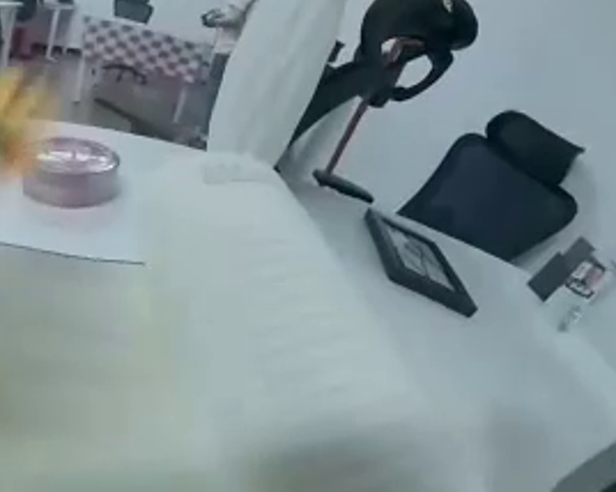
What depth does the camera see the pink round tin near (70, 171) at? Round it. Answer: Approximately 20cm.
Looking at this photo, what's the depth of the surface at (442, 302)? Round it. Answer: It's roughly 33cm from the lens.
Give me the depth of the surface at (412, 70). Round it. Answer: It's about 187cm away.
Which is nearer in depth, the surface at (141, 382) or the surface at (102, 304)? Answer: The surface at (141, 382) is in front.
